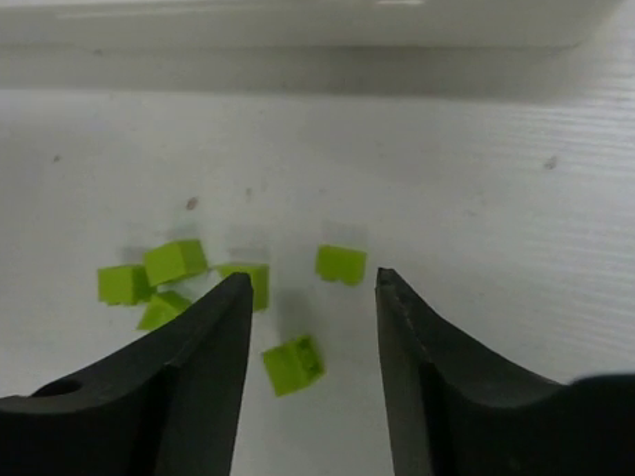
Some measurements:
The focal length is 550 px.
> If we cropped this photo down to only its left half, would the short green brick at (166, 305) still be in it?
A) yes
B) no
A)
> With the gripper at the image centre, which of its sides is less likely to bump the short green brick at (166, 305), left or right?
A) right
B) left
A)
